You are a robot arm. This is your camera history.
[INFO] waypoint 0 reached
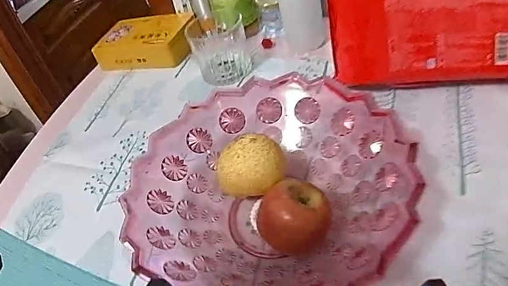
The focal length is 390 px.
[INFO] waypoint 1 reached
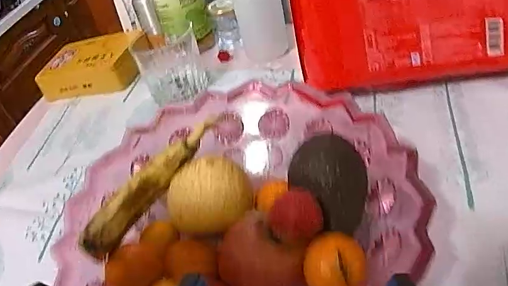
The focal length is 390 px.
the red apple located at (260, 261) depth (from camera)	0.240 meters
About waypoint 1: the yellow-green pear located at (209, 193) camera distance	0.269 meters
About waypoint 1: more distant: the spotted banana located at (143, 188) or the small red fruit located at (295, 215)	The spotted banana
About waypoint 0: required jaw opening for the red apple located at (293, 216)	0.064 meters
